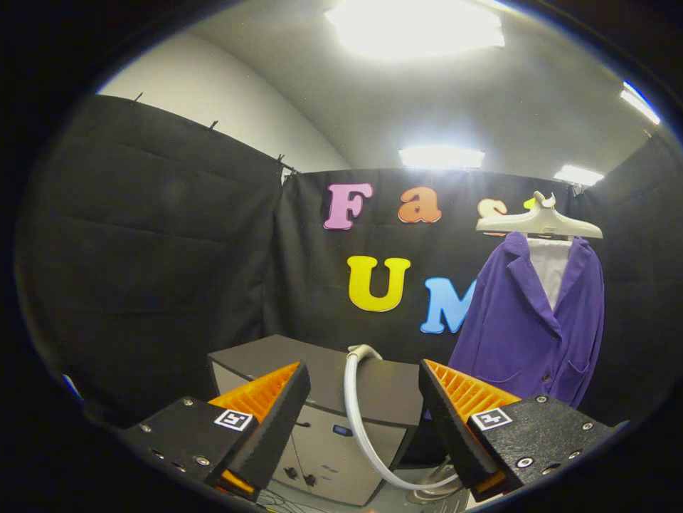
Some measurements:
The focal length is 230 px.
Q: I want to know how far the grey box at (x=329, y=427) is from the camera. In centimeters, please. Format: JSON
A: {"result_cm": 34.2}
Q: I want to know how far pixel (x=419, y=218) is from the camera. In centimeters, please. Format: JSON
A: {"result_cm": 111.1}
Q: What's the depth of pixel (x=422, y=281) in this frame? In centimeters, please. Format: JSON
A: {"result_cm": 104.0}
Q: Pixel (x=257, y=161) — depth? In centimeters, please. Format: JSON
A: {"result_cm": 122.0}
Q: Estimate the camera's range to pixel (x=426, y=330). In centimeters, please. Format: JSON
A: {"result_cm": 98.5}
